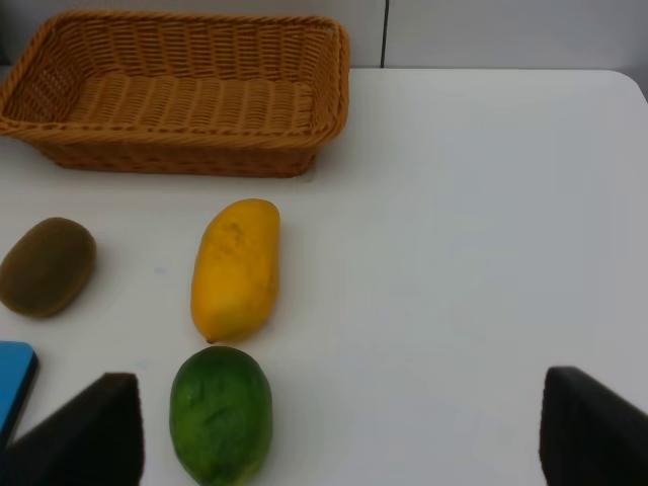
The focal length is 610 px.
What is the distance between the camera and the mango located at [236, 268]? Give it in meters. 0.405
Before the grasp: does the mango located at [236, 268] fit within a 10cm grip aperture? yes
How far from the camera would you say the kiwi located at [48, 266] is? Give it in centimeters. 42.8
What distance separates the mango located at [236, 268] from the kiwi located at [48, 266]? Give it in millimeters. 135
